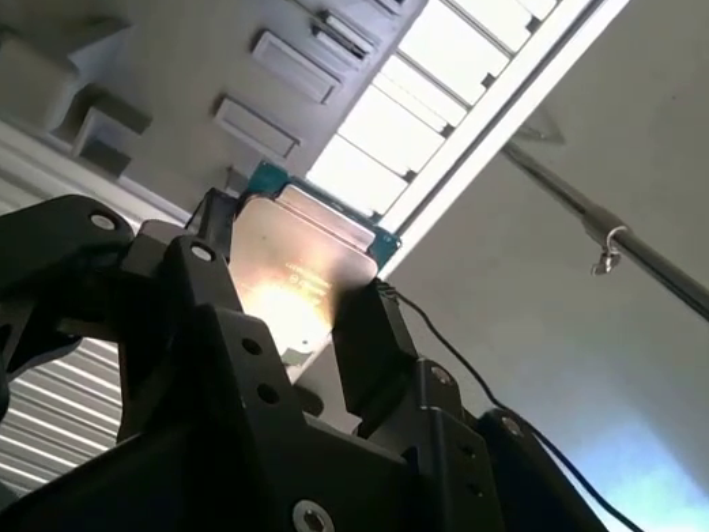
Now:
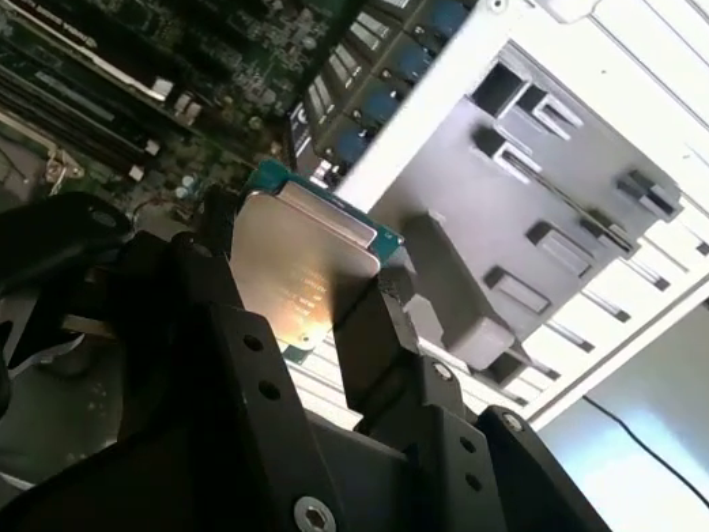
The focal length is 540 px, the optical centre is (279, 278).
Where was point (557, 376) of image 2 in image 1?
hidden
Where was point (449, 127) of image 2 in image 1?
out of view
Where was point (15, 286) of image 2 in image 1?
on the gripper
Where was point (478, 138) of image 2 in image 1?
out of view
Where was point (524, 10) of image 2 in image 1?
out of view
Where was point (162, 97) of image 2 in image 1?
out of view
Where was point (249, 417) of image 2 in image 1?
on the gripper
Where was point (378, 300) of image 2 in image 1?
on the gripper
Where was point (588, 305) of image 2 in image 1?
[358, 155]
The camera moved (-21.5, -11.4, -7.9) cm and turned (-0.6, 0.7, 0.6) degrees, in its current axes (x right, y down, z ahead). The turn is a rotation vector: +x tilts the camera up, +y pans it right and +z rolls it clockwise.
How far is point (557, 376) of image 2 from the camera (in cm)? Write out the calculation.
Same point in image 1: hidden, so can't triangulate
Estimated depth ≈ 50.0 cm
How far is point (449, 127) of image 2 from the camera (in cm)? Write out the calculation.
Same point in image 1: out of view, so can't triangulate
Estimated depth ≈ 36.7 cm
